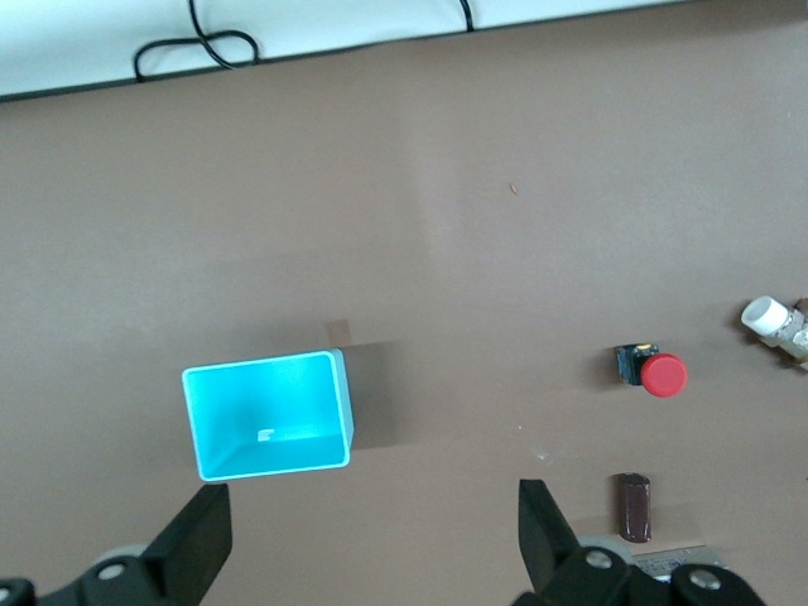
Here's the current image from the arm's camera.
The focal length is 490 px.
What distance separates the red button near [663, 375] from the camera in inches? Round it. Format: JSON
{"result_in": 17}
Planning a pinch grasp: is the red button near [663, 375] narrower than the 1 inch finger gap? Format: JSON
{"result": false}
